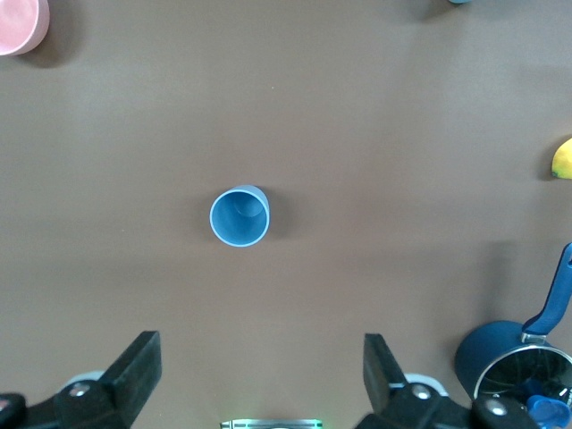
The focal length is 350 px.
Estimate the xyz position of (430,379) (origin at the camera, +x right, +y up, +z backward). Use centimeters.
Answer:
(26.3, -30.2, -63.4)

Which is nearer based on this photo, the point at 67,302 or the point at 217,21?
the point at 217,21

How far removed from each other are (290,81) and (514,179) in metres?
0.382

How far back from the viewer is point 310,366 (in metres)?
0.632

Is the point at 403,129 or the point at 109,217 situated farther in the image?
the point at 109,217

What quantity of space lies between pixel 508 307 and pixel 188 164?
0.593m

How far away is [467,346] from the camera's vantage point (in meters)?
0.594

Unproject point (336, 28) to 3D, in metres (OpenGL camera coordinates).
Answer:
(0.069, 0.268, -0.490)

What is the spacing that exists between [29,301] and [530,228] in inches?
34.01

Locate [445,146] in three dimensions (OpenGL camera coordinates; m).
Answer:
(0.242, 0.107, -0.529)

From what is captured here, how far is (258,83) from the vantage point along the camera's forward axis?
0.510 metres

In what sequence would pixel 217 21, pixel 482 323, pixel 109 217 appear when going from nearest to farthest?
pixel 217 21
pixel 109 217
pixel 482 323

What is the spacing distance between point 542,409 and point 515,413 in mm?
555

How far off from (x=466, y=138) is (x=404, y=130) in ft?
0.317

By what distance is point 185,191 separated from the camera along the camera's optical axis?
21.76 inches

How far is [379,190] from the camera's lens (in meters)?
0.548

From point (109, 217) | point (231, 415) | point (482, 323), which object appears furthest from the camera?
point (231, 415)

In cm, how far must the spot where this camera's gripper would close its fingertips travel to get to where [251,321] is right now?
46.6

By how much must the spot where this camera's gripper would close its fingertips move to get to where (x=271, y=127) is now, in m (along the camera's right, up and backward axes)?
(-0.015, 0.194, -0.362)

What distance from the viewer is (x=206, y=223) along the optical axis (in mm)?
566

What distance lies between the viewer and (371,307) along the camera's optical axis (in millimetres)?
599

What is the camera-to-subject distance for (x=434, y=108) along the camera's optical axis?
1.691 ft

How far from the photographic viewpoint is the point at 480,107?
0.514 m

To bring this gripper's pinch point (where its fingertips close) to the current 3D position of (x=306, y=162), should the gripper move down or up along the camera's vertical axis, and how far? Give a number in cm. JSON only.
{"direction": "up", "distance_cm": 14.3}

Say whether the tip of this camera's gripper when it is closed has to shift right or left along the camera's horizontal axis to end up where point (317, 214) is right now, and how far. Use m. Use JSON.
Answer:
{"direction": "right", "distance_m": 0.058}

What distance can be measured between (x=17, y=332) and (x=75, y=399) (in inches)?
27.24
